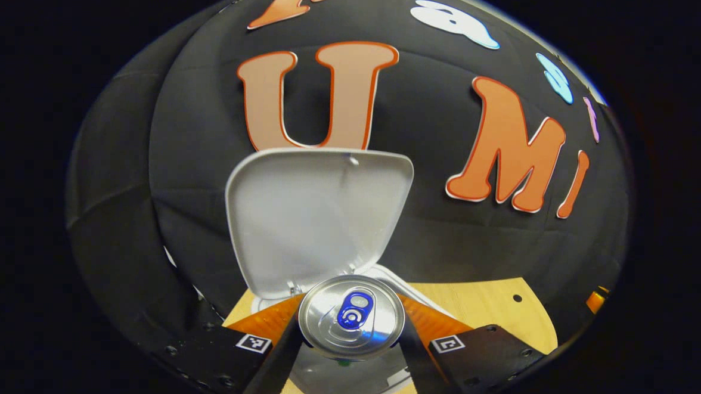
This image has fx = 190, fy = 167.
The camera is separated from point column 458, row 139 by 310 mm.
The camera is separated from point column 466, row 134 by 301 mm.
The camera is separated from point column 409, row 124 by 312 mm.
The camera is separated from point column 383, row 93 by 291 mm.
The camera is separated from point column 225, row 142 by 357 mm.
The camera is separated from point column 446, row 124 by 301 mm.
